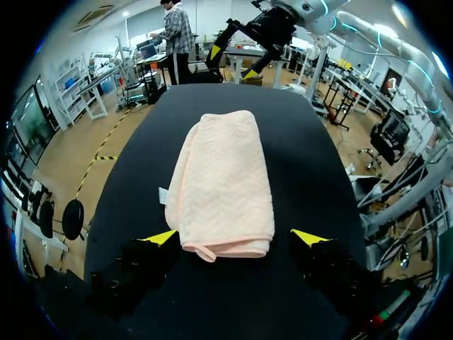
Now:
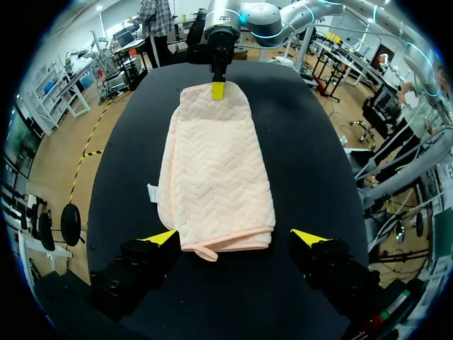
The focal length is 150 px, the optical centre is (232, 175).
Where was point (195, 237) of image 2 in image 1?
[197, 237]
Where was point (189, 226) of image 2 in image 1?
[193, 227]
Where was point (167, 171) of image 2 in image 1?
[178, 178]
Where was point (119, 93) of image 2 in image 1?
[137, 104]
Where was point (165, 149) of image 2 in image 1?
[178, 159]
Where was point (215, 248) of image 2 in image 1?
[215, 251]
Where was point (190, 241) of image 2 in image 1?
[192, 240]
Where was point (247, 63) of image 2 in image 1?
[261, 89]
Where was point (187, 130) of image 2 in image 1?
[201, 144]
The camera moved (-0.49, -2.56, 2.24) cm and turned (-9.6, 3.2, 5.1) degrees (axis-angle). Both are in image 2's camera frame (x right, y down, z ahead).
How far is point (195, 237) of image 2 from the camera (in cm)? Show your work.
Same point in image 1: (197, 237)
Lens distortion: too large to triangulate
Depth by eye ≈ 19.9 cm
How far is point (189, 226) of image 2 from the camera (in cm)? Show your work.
Same point in image 1: (193, 227)
Lens distortion: small
With the camera's turn undone = (193, 227) rotated by (9.6, -3.2, -5.1) degrees = (189, 204)
Parallax in y = 204 - 226 = -22 px
Pixels from centre = 204 - 175 = 29 px
Depth = (focal length · move down - pixels from centre · move ahead) / parallax = (150 · (-2.56) - 29 · 2.24) / (-22) = (-384 - 64.96) / (-22) = -448.96 / (-22) = 20.4 cm
